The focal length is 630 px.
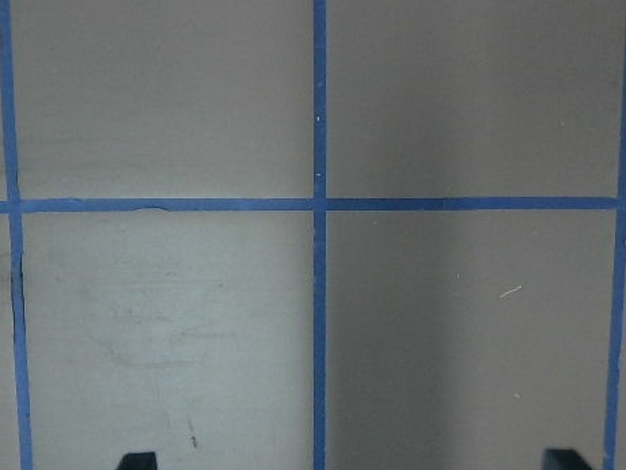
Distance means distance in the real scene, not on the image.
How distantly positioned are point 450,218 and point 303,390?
0.601 ft

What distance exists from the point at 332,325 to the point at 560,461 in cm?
37.3

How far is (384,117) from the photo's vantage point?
1.619ft

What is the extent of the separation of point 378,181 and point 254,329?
155mm

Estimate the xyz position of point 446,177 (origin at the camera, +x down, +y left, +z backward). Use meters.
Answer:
(-0.046, -0.105, -0.500)

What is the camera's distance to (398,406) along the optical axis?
0.52 meters

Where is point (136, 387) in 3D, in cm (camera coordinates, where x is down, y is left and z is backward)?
(12.4, 14.4, -50.8)

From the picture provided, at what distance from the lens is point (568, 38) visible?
0.49 metres

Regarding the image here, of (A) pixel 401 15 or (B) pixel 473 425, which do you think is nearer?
(A) pixel 401 15

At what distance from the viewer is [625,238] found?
1.673 feet

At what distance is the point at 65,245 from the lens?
1.623 ft

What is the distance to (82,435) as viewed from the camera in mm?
510

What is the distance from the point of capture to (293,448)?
20.39 inches

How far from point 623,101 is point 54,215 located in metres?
0.46

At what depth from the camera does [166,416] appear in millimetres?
511

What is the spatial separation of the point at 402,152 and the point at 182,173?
174 mm

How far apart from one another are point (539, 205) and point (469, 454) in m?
0.21

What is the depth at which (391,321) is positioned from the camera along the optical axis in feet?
1.67

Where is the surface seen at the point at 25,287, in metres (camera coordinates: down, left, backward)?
(0.042, 0.230, -0.497)
